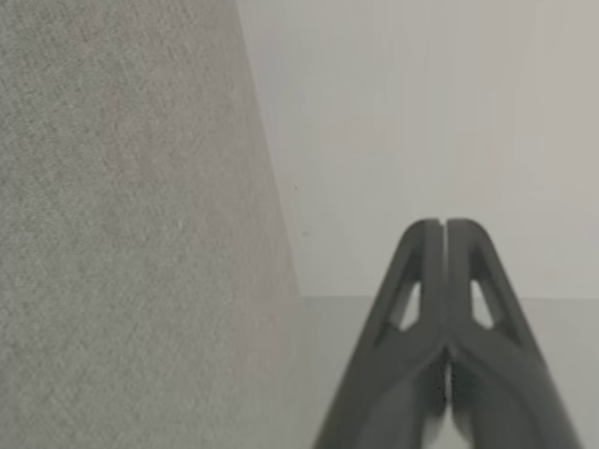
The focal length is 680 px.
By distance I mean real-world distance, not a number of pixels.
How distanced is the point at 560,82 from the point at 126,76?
447 millimetres

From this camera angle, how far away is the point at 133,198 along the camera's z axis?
27.6cm

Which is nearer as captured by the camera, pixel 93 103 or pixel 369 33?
pixel 93 103

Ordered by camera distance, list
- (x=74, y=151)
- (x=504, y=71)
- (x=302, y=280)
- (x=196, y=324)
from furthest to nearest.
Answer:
(x=302, y=280) → (x=504, y=71) → (x=196, y=324) → (x=74, y=151)

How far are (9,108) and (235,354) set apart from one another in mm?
215

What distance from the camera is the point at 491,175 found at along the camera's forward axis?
68.3 cm

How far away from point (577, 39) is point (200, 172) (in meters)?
0.39

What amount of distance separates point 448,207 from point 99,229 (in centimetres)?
51.2

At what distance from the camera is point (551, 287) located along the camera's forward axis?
76.8cm

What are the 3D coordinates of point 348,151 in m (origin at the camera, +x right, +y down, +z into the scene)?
(0.051, -0.076, 0.711)

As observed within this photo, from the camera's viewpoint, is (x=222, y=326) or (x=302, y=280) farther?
(x=302, y=280)

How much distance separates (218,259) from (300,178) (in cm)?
39.6

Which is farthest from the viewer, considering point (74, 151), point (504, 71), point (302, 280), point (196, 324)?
point (302, 280)

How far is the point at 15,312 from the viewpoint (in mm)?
219

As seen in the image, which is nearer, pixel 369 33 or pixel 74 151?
pixel 74 151

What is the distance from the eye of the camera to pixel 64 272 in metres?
0.24

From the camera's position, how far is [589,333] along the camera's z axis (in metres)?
0.81

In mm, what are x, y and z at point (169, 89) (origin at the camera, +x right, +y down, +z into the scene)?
(-54, -58, 301)

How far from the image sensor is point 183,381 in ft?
1.08

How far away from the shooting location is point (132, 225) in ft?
0.91

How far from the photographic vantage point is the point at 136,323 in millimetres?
283

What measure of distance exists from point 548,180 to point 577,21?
0.597ft

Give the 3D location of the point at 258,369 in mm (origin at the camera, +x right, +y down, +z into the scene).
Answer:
(-22, 84, 434)
